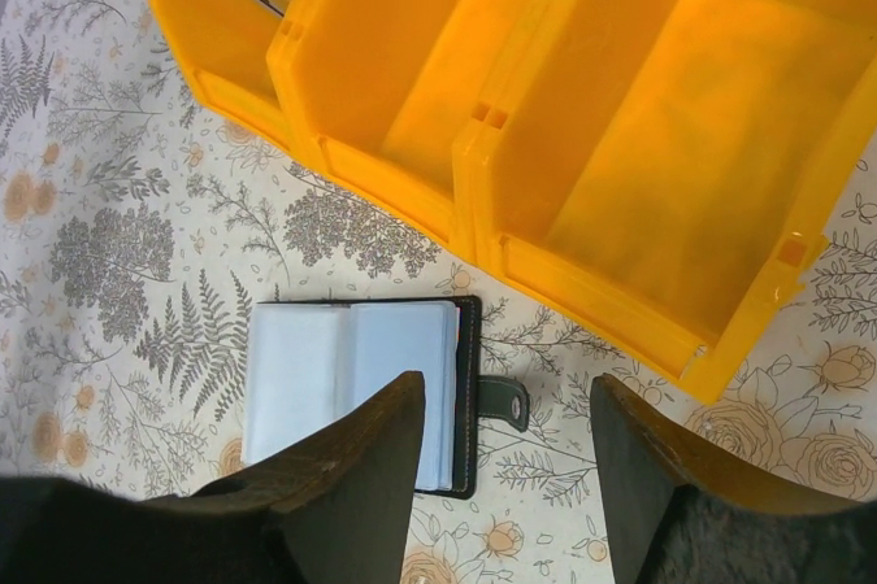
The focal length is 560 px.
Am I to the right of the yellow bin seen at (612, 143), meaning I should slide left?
no
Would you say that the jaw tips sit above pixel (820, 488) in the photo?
Yes.
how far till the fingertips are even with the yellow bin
Along the gripper's pointing direction, the yellow bin lies ahead of the fingertips by 16.0 cm.
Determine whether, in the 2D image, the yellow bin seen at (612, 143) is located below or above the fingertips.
In the 2D image, the yellow bin seen at (612, 143) is above the fingertips.
